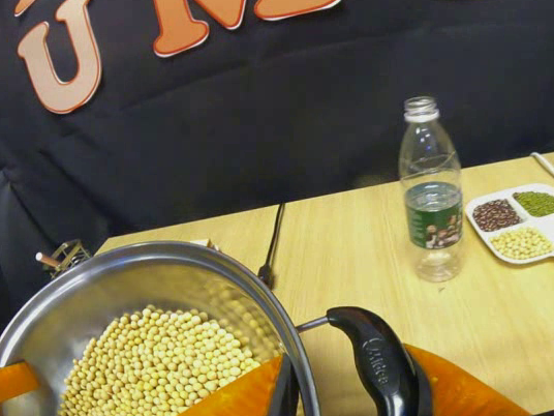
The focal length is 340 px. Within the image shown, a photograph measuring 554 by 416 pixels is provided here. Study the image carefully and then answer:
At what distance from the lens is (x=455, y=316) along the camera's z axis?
0.973ft

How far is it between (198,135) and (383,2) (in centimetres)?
45.8

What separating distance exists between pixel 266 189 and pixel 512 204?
48.1 centimetres

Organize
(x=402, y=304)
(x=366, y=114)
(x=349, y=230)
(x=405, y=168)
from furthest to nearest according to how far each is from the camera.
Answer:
(x=366, y=114) → (x=349, y=230) → (x=402, y=304) → (x=405, y=168)

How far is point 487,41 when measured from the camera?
0.46 metres

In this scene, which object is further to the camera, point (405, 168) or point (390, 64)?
point (390, 64)

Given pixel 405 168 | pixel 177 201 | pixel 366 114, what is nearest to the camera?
pixel 405 168

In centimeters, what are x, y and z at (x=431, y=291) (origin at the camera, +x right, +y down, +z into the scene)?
(17.4, 11.1, 34.0)

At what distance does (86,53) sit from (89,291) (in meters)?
0.58

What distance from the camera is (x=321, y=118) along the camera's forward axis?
1.997 feet

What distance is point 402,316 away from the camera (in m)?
0.33

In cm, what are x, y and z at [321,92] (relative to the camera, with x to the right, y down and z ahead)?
(7.7, -24.5, 58.1)

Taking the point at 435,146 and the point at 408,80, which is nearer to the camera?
the point at 435,146

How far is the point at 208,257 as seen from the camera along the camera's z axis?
20.7 centimetres

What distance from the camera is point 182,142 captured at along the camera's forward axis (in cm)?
65.8

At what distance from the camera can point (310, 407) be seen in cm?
10.5

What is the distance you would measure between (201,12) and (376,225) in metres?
0.53

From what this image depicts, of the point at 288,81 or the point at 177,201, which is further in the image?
the point at 177,201

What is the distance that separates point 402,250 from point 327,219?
164mm

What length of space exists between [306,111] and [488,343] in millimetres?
527

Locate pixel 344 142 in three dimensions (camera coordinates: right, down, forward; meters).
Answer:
(0.131, -0.147, 0.631)

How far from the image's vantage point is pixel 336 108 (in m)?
0.59

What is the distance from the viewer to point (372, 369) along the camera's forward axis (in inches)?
4.16
